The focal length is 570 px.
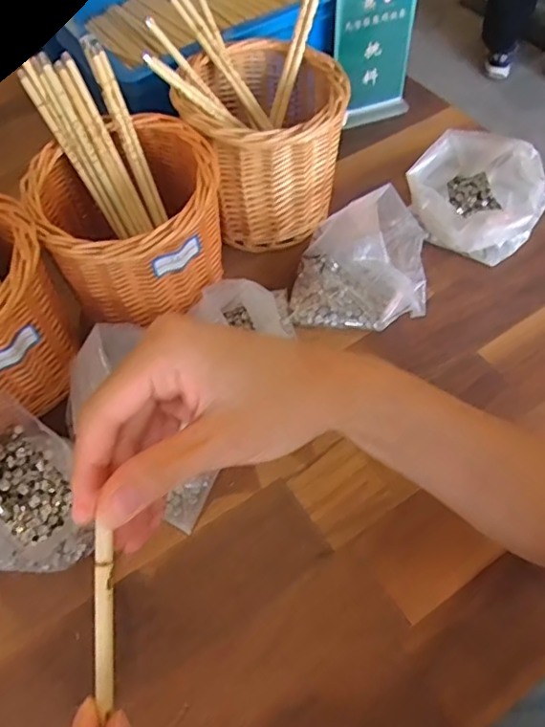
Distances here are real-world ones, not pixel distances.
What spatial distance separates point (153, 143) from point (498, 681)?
21.10 inches

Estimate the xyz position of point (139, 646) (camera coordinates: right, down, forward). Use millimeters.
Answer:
(-93, 198, 401)

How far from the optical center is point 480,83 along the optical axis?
2.25 m

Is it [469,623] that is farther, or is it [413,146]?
[413,146]

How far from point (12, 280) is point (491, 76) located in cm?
234.5

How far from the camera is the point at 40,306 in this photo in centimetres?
46.4

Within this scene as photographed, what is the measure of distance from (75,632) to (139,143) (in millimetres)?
420

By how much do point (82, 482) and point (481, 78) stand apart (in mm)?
2492

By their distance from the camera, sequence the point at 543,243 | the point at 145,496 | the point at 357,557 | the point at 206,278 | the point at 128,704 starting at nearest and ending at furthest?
the point at 145,496 < the point at 128,704 < the point at 357,557 < the point at 206,278 < the point at 543,243

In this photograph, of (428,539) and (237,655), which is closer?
(237,655)

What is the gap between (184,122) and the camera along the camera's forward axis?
0.52 metres

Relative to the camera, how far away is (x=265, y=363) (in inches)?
9.69

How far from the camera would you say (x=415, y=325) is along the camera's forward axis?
574 mm

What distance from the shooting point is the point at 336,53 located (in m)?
0.69

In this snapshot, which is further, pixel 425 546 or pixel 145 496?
pixel 425 546

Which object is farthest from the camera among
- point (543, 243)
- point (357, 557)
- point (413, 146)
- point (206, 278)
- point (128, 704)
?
point (413, 146)

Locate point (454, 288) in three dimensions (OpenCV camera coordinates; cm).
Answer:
(19.4, -8.0, 61.0)

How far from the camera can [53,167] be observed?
1.696ft

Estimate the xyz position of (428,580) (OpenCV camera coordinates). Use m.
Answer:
(0.122, 0.169, 0.448)

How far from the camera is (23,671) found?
422mm

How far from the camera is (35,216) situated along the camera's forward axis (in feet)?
1.55

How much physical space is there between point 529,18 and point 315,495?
8.067 feet

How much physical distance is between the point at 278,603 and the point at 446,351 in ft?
0.92
